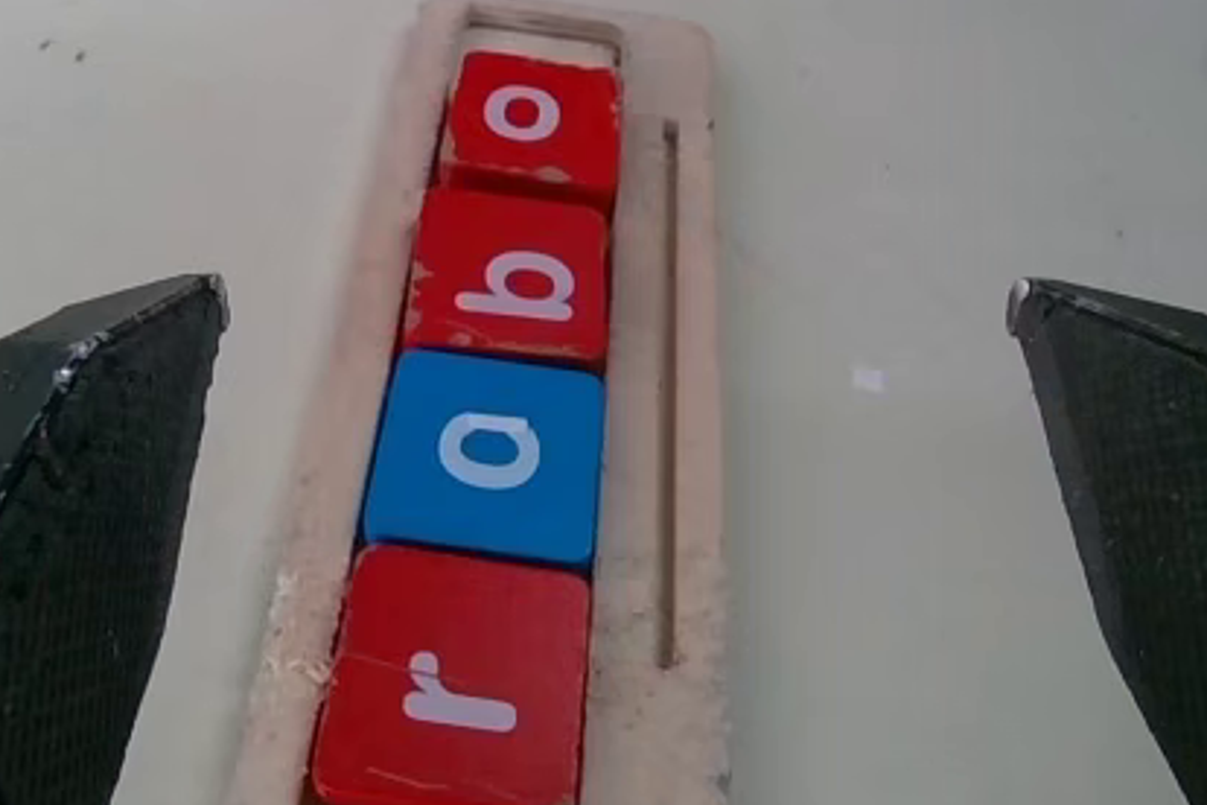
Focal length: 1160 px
For the blue block at [488, 456], the width is 1.2 inches.
From the viewpoint of this photo, the blue block at [488, 456] is 6.4 inches away.
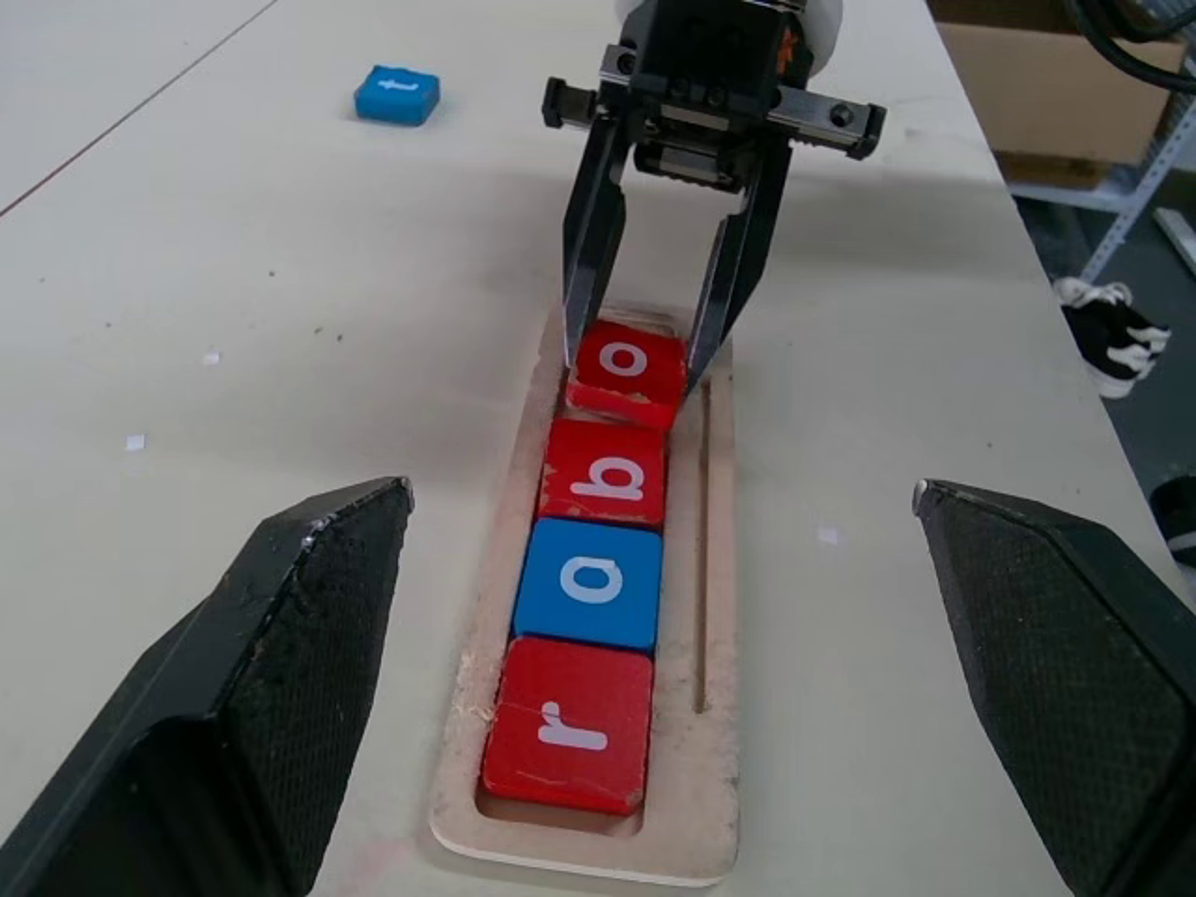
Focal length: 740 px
From the viewpoint of this photo, the wooden tray at [683, 840] is 5.5 inches away.
